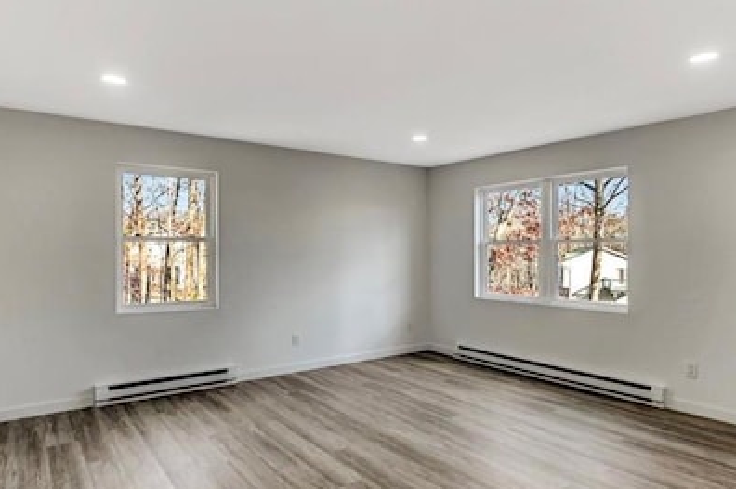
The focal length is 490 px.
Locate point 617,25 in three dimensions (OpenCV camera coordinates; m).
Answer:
(1.24, -1.09, 2.41)

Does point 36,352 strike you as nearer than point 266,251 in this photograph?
Yes

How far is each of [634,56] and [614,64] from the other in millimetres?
129

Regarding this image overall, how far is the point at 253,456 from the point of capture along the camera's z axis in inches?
129

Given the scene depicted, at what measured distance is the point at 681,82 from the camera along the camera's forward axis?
10.6 ft

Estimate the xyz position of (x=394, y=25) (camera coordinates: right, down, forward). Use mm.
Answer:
(138, -1088, 2444)

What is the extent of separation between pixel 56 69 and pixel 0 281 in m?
1.86

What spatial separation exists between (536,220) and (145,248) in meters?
4.02

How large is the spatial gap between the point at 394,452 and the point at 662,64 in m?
2.96

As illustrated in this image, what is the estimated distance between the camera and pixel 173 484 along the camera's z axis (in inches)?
114

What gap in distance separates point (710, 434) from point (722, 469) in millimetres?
671

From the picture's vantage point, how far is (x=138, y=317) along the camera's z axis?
4519 mm

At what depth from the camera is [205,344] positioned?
4867 mm

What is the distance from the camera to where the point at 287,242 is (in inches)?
213

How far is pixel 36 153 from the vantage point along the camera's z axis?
13.4ft

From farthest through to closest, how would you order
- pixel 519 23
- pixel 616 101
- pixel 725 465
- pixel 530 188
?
pixel 530 188, pixel 616 101, pixel 725 465, pixel 519 23

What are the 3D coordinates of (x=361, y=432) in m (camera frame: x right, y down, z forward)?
(-0.04, 1.39, 3.66)

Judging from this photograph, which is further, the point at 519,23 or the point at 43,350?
the point at 43,350

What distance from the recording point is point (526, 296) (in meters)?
5.47

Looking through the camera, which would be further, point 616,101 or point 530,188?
point 530,188

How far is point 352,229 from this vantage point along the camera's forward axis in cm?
594

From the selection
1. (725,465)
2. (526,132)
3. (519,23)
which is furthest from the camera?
(526,132)

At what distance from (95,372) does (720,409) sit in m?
5.14
